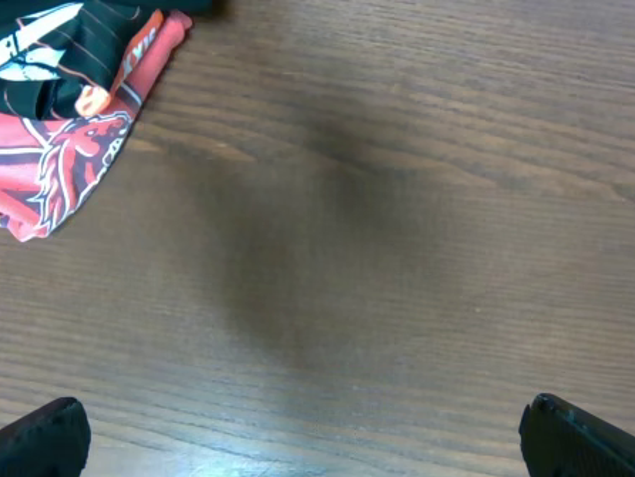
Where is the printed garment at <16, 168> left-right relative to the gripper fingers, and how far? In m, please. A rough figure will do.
That's 0.17 m left.
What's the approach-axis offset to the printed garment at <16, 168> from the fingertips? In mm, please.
Close to 193 mm.
